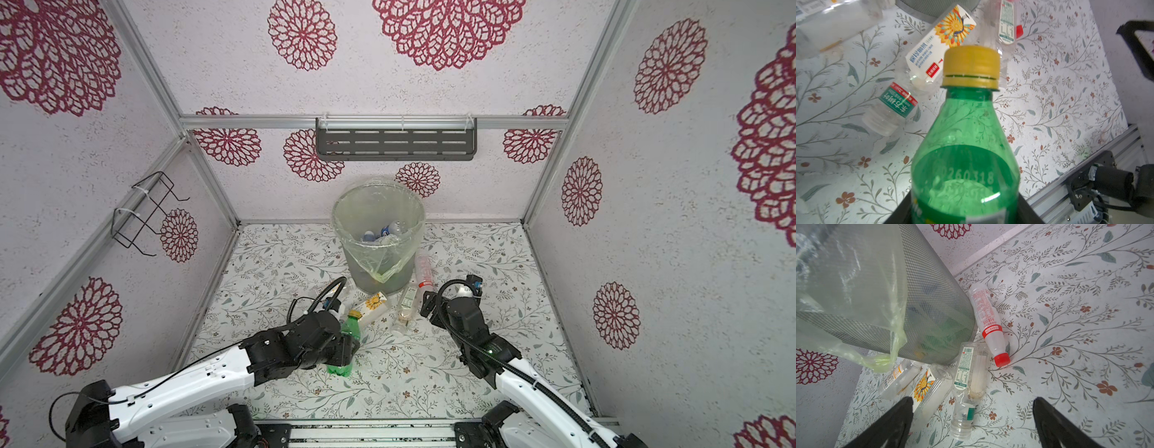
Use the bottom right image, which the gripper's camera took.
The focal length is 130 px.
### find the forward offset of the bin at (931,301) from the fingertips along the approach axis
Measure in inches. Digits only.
6.2

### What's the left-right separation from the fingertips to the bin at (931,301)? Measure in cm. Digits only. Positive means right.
-7.1

